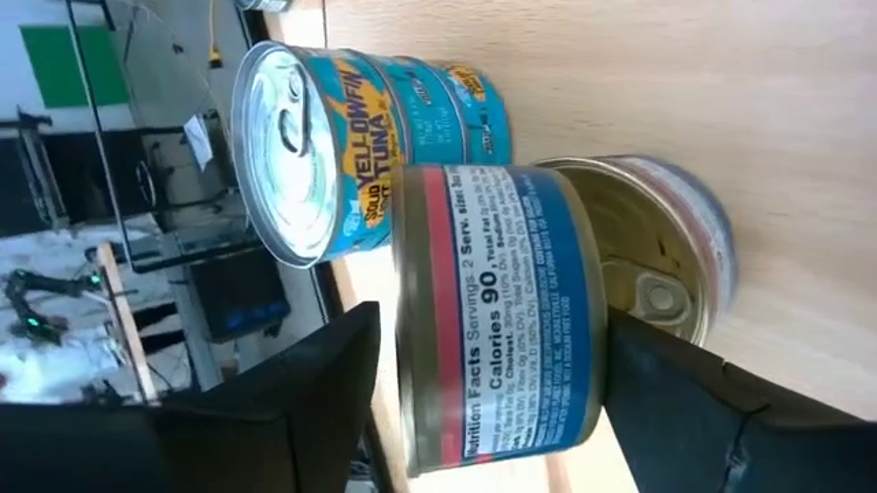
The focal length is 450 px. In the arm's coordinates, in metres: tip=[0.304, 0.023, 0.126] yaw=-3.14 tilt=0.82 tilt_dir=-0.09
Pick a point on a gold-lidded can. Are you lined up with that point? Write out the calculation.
Gold-lidded can: at (658, 274)
Going straight down, the gripper lands at: (483, 327)
Offset right in the picture ≈ 0.021 m
Offset up in the picture ≈ 0.007 m
Picture right, in the arm's axes = (cos(yaw), sin(yaw)) = (cos(-3.14), sin(-3.14)) = (-1.000, -0.002)
Picture up, in the arm's axes = (-sin(yaw), cos(yaw)) = (0.002, -1.000)
Move = offset right × picture right + offset up × picture up = 0.021 × (-1.000, -0.002) + 0.007 × (0.002, -1.000) = (-0.021, -0.007) m
Goal = tip + move = (0.304, 0.023) + (-0.021, -0.007) = (0.283, 0.016) m
Distance to move = √((-0.021)² + (-0.007)²) = 0.022 m
Lined up (within 0.02 m)? 0.022 ≥ 0.02, so no
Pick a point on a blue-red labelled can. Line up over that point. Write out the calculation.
Blue-red labelled can: at (495, 315)
Going straight down, the gripper lands at: (483, 327)
Offset right in the picture ≈ 0.014 m
Offset up in the picture ≈ 0.012 m
Picture right, in the arm's axes = (cos(yaw), sin(yaw)) = (cos(-3.14), sin(-3.14)) = (-1.000, -0.002)
Picture up, in the arm's axes = (-sin(yaw), cos(yaw)) = (0.002, -1.000)
Move = offset right × picture right + offset up × picture up = 0.014 × (-1.000, -0.002) + 0.012 × (0.002, -1.000) = (-0.014, -0.012) m
Goal = tip + move = (0.304, 0.023) + (-0.014, -0.012) = (0.290, 0.011) m
Distance to move = √((-0.014)² + (-0.012)²) = 0.018 m
Lined up before moving (within 0.02 m)? 0.018 < 0.02, so yes
